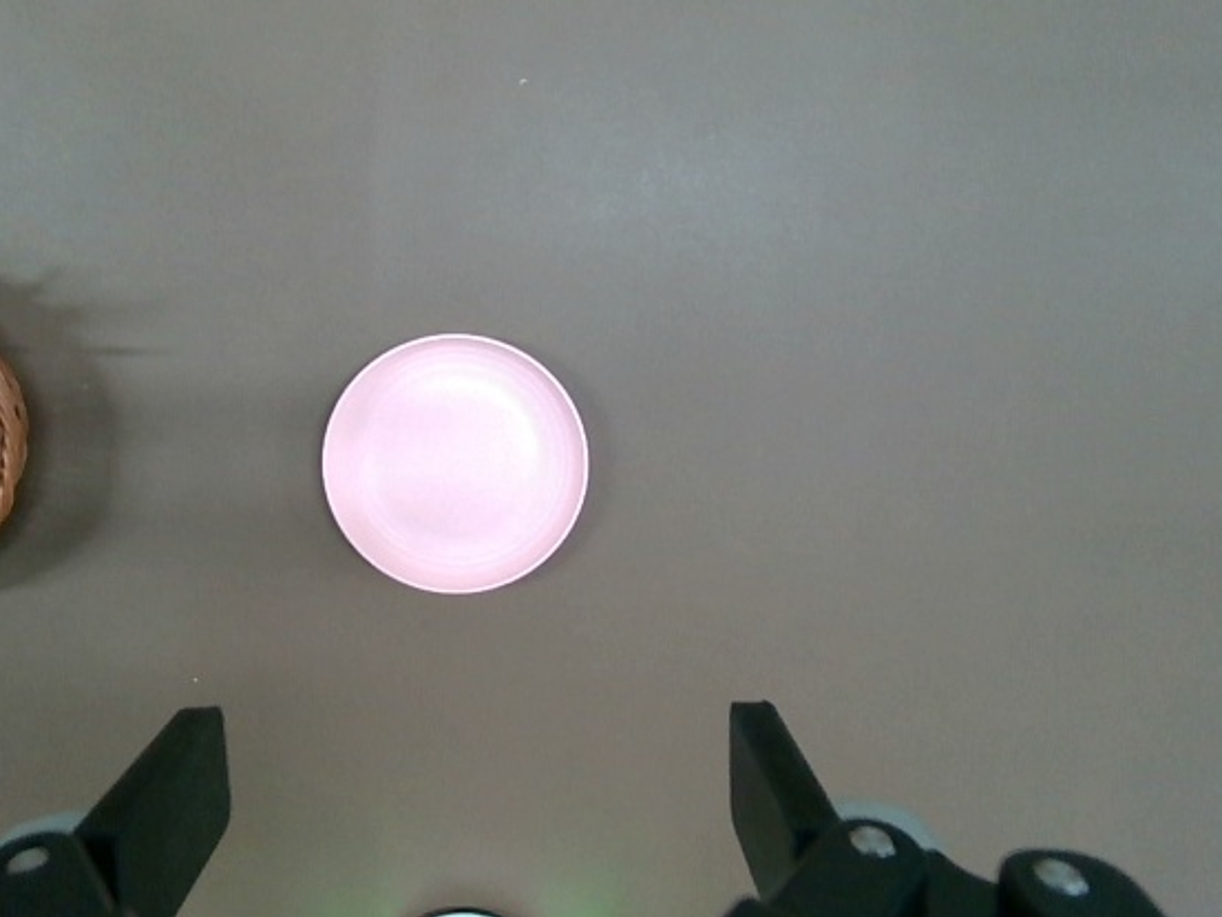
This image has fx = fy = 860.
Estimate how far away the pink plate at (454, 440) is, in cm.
64.1
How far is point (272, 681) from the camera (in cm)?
67.9
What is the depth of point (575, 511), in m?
0.642
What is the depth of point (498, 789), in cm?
69.8
